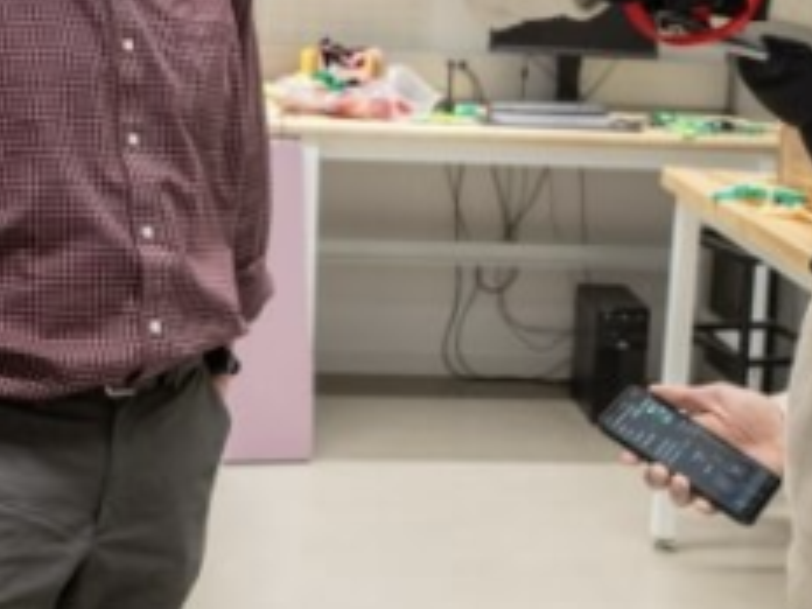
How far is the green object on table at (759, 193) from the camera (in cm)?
366.4
